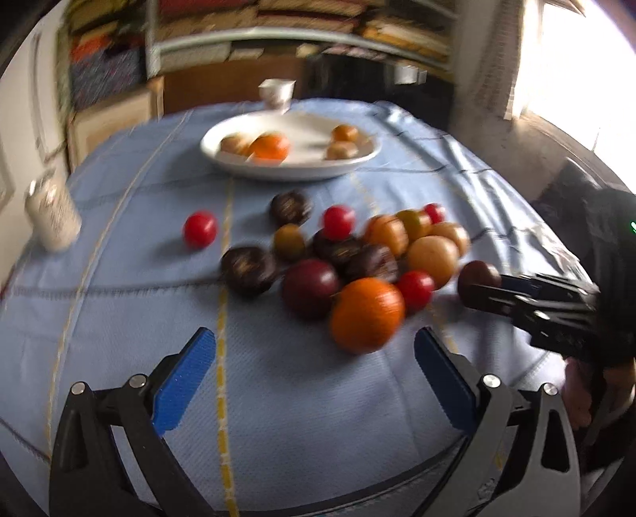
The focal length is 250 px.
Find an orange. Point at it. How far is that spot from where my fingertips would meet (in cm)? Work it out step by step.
Where the fingertips would meet: pixel (314, 326), depth ≈ 13.1 cm
Orange: pixel (366, 313), depth ≈ 12.7 cm
Forward = object depth - fingertip depth = 12.7 - 13.1 = -0.4 cm
Right of the fingertips ≈ 2.8 cm
Down from the fingertips ≈ -0.7 cm
Total distance = √(forward² + right² + down²) = √((-0.4)² + 2.8² + (-0.7)²) = 2.9 cm
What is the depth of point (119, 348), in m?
0.129
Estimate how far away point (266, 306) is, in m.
0.171
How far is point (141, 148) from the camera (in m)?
0.363
